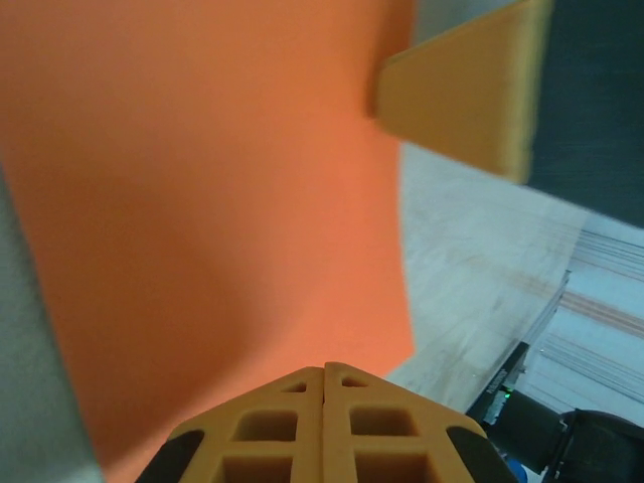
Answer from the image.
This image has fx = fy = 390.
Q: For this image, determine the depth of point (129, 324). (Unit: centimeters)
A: Around 7.4 cm.
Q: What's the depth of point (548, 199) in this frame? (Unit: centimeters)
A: Around 30.7 cm.
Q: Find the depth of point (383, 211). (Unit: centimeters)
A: Around 12.7 cm.
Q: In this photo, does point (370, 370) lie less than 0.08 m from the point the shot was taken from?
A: No.
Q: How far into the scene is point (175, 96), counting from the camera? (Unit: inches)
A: Around 2.6 in.
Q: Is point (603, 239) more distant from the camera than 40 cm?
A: Yes.
